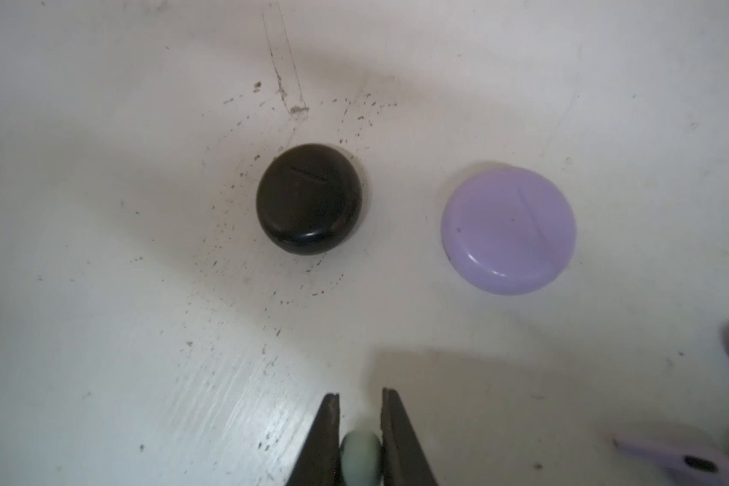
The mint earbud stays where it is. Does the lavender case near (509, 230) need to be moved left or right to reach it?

left

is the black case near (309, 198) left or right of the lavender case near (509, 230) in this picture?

left

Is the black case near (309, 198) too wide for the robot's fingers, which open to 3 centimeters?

Yes.

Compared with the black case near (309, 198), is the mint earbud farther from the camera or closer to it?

closer

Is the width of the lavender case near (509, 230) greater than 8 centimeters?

No.

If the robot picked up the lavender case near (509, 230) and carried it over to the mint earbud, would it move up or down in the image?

down

